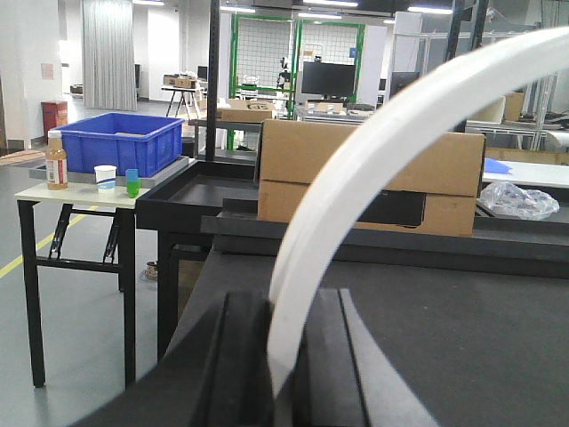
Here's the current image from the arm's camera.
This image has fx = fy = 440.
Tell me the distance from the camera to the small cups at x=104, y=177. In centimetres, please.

Close to 146.0 centimetres.

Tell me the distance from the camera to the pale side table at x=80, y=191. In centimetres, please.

Close to 146.3 centimetres.

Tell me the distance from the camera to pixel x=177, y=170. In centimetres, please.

Close to 182.4 centimetres.

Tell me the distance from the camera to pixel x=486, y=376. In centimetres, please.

Close to 62.4 centimetres.

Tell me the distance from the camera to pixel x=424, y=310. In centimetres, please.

Close to 79.2 centimetres.

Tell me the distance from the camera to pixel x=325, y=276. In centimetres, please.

Close to 89.7 centimetres.

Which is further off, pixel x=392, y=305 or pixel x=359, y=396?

Farther: pixel x=392, y=305

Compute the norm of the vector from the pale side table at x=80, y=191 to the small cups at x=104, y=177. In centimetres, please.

9.3 centimetres

